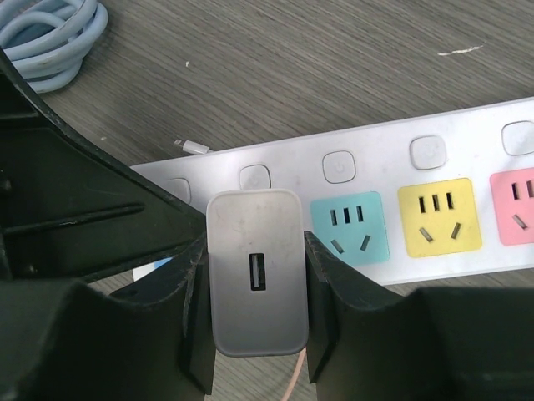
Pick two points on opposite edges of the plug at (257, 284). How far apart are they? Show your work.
True size ~ 5.3 cm
Edges: (253, 191), (261, 355)
Size in pixels = sqrt((261 - 253)**2 + (355 - 191)**2) = 164 px
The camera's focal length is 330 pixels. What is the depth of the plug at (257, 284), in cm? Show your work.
Distance = focal length * true size / size in pixels = 330 * 5.3 / 164 = 10.7 cm
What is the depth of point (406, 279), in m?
0.154
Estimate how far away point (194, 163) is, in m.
0.167
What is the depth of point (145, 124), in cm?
20.8
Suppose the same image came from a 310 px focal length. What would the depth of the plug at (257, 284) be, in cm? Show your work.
Distance = focal length * true size / size in pixels = 310 * 5.3 / 164 = 10.0 cm
